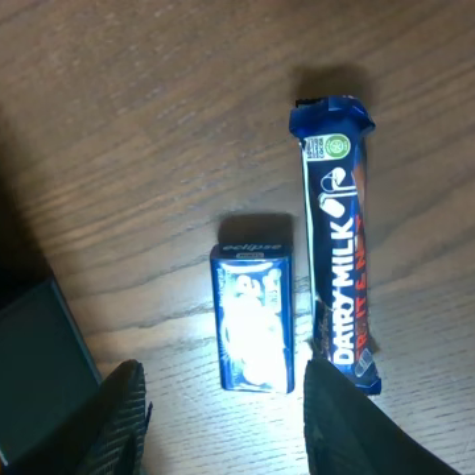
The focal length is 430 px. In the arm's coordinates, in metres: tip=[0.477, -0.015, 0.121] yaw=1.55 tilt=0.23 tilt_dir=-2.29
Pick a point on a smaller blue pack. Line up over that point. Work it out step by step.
Smaller blue pack: at (251, 265)
Going straight down, the gripper lands at: (264, 234)
Error right in the image ≈ -0.004 m
Error up in the image ≈ -0.009 m
Image right, in the arm's axes = (cos(yaw), sin(yaw)) = (cos(1.55), sin(1.55)) = (0.021, 1.000)
Image up, in the arm's axes = (-sin(yaw), cos(yaw)) = (-1.000, 0.021)
Move = error right × image right + error up × image up = -0.004 × (0.021, 1.000) + (-0.009) × (-1.000, 0.021) = (0.009, -0.004) m
New position = tip + move = (0.477, -0.015) + (0.009, -0.004) = (0.486, -0.019) m
Distance to move = √(0.009² + (-0.004)²) = 0.010 m
Lined up before the move (within 0.02 m)? 0.010 < 0.02, so yes
